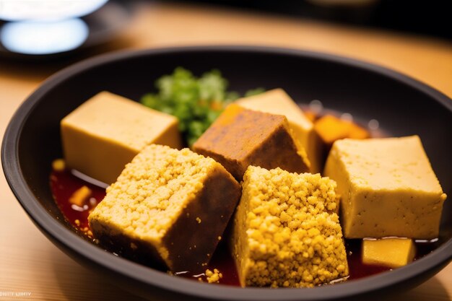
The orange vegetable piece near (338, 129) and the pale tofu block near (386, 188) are 74 mm apart.
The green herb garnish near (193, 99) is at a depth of 376 mm.
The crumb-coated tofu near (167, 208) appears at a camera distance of 282 mm.
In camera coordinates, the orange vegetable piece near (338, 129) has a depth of 366 mm.
